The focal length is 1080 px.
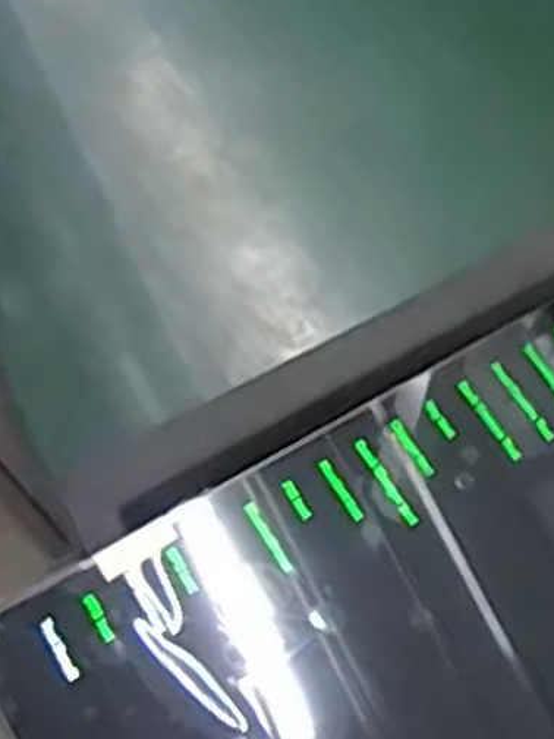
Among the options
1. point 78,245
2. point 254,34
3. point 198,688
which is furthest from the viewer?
point 254,34

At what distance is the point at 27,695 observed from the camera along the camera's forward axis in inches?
12.08

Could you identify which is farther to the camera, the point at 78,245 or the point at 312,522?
the point at 78,245

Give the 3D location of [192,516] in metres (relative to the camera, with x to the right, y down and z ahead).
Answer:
(-0.025, 0.044, 0.329)

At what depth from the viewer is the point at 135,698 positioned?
305 millimetres

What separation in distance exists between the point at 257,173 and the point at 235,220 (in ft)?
0.083

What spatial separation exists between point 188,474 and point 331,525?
0.048m

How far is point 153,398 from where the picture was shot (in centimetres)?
40.2

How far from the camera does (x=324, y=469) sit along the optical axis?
0.333 m

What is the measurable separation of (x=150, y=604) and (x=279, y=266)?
148 millimetres

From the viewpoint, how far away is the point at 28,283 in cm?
42.9

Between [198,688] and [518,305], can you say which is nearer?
[198,688]

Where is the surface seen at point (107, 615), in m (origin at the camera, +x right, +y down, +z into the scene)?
(-0.047, 0.070, 0.315)

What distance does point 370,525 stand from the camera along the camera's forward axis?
32.5 centimetres

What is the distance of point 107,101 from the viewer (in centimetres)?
46.4

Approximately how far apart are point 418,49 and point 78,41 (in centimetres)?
14.6

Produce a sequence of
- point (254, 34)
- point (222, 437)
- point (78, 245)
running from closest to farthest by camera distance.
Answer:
point (222, 437) < point (78, 245) < point (254, 34)

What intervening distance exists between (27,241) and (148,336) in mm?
68

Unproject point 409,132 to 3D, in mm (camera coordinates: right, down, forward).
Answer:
(56, -99, 453)

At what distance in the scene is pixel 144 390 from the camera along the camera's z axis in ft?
1.323

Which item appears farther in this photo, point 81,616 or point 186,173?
point 186,173

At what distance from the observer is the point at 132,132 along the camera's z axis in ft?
1.486

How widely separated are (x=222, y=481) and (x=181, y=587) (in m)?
0.034
